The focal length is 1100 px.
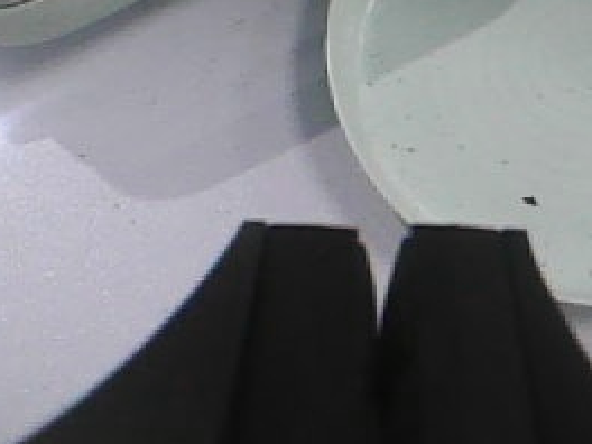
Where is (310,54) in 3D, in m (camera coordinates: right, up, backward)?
(0.005, 0.059, -0.391)

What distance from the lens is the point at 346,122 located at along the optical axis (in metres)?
0.36

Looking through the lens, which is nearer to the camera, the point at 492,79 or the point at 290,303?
the point at 290,303

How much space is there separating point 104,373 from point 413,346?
281 millimetres

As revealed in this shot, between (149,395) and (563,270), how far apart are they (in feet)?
0.94

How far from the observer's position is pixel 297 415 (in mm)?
86

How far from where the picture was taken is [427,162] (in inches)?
14.51

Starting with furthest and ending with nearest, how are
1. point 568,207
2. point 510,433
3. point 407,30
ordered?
point 407,30
point 568,207
point 510,433

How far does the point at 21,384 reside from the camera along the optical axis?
364 millimetres

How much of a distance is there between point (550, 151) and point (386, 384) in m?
0.28

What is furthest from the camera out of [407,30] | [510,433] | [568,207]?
[407,30]

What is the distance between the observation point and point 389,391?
9.6cm

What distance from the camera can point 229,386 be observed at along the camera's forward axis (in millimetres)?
86

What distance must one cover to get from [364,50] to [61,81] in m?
0.11

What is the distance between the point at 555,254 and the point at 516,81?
6.3 cm

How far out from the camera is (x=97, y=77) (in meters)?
0.40

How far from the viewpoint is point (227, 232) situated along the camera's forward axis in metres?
0.37

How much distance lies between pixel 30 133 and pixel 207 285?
11.97 inches

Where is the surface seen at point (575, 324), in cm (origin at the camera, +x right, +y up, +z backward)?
(8.8, -3.2, -35.2)

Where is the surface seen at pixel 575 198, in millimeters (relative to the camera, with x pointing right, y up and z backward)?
(92, 7, -360)

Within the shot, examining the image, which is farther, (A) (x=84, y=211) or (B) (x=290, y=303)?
(A) (x=84, y=211)

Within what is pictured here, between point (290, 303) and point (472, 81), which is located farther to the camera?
point (472, 81)

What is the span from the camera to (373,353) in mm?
95
